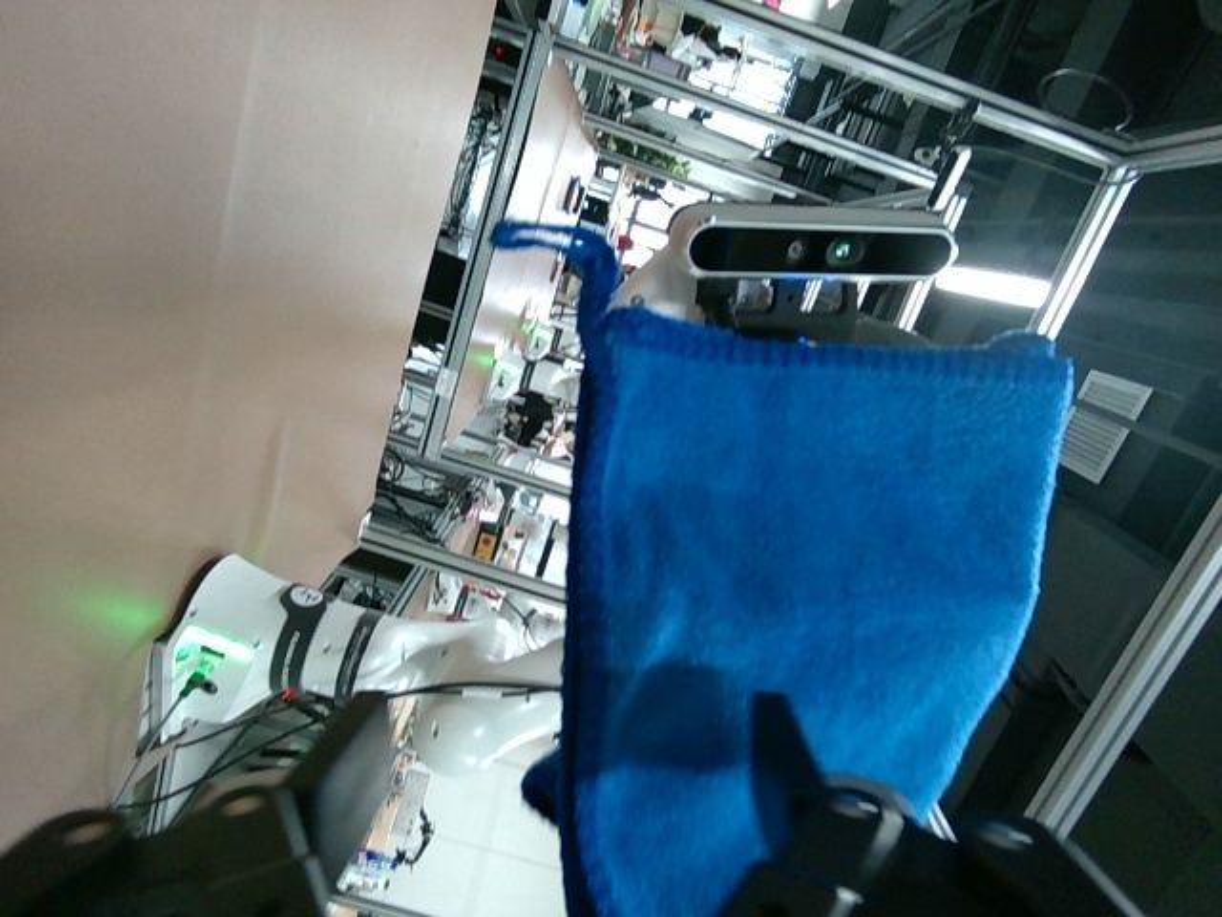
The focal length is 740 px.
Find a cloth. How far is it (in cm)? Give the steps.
Pixel: (808, 524)
Endpoints: (569, 571), (1037, 571)
Apparent span = 1037 - 569 = 468 px
Actual span ≈ 9.9 cm
Distance from the camera = focal length × actual span / apparent span = 740 × 9.9 / 468 = 15.7 cm
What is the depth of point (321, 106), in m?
0.781
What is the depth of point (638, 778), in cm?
14.8
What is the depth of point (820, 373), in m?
0.147
